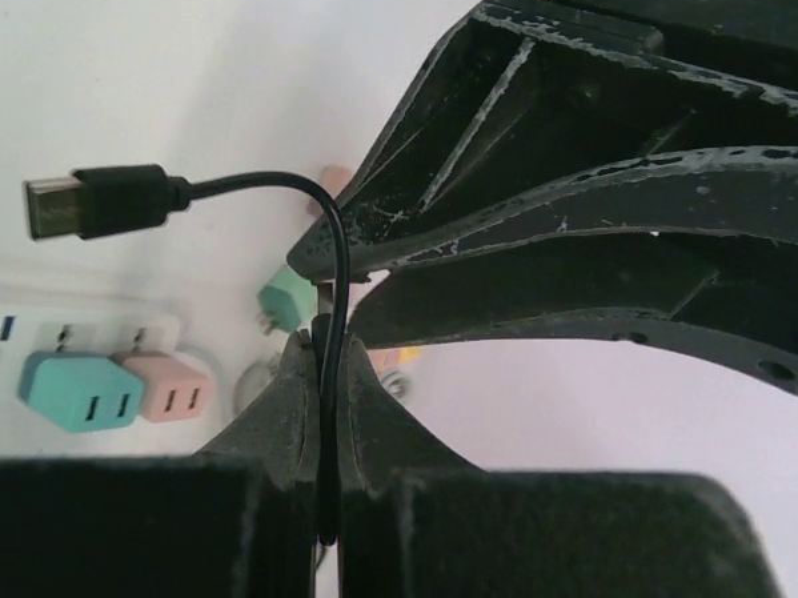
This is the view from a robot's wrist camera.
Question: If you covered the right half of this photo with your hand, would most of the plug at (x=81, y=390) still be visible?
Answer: Yes.

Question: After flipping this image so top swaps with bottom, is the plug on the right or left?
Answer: Left.

